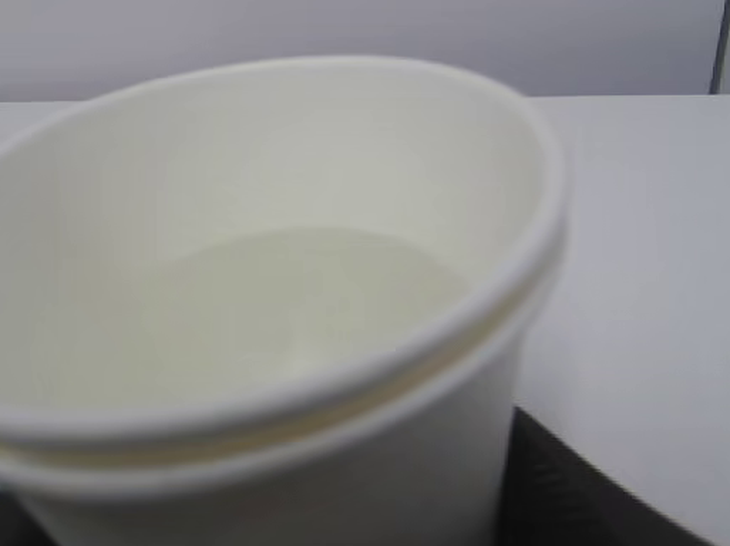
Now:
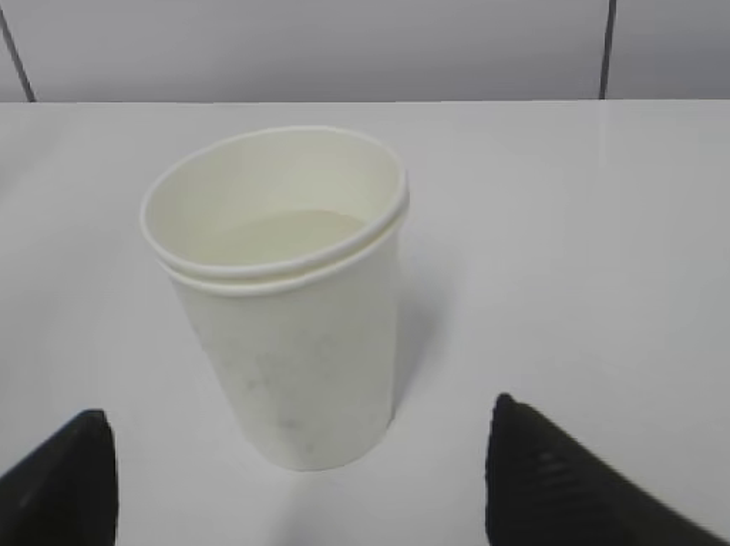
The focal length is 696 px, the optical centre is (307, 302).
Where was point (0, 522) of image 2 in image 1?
on the gripper
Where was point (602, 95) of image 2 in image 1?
[717, 92]
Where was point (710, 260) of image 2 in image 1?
out of view
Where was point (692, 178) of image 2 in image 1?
out of view
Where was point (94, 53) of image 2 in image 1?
[52, 40]
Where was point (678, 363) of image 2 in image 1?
out of view
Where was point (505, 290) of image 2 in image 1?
[645, 371]
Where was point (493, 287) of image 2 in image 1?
[621, 365]
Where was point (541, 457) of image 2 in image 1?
on the gripper
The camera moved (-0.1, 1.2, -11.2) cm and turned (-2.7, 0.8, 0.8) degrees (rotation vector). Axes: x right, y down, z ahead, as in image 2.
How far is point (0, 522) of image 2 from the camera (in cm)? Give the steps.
Same point in image 1: it moves with the camera, so can't triangulate
Depth by eye: about 8.1 cm
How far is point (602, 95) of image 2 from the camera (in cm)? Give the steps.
Same point in image 1: (717, 92)
Lens distortion: small
With the camera's turn undone = (717, 92) rotated by (2.7, -0.8, -0.8) degrees = (707, 52)
Parallax in x = 707 - 602 = 105 px
Pixels from centre = 707 - 307 = 400 px
Depth = (focal length * move right - pixels from centre * move ahead) / parallax = (696 * (-0.1) - 400 * (-11.2)) / 105 = (-69.6 - (-4480)) / 105 = 4410.4 / 105 = 42.0 cm
